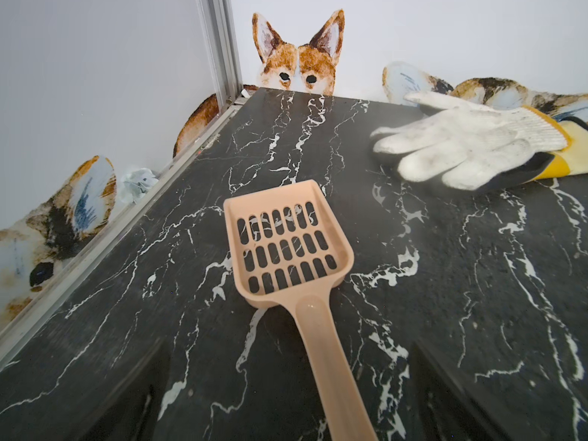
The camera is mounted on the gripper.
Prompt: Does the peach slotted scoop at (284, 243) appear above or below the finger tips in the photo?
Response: above

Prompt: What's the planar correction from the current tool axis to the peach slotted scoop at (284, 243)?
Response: left: 0.7 cm, then down: 3.3 cm

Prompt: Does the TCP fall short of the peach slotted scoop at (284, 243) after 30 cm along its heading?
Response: no

